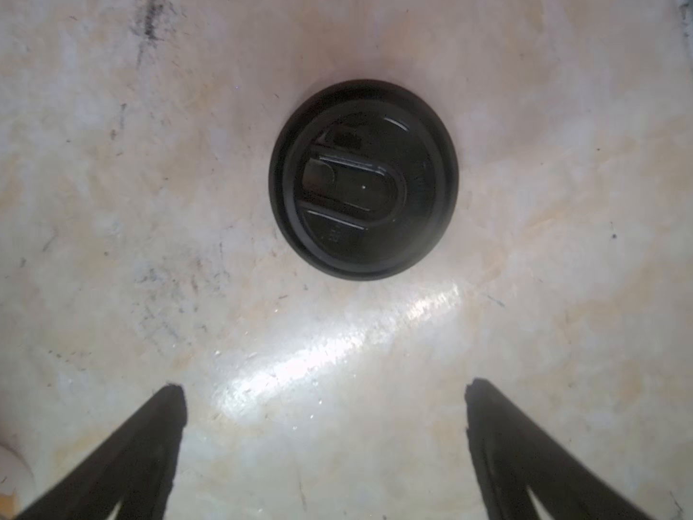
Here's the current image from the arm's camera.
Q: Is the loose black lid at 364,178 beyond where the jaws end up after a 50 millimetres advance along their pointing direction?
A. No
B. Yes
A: B.
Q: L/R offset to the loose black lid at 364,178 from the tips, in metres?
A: Right by 0.018 metres
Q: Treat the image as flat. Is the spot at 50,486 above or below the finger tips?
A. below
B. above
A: A.
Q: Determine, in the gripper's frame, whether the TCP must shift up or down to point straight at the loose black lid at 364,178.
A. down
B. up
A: B.
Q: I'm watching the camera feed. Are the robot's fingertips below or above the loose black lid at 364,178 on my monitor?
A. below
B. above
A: A.
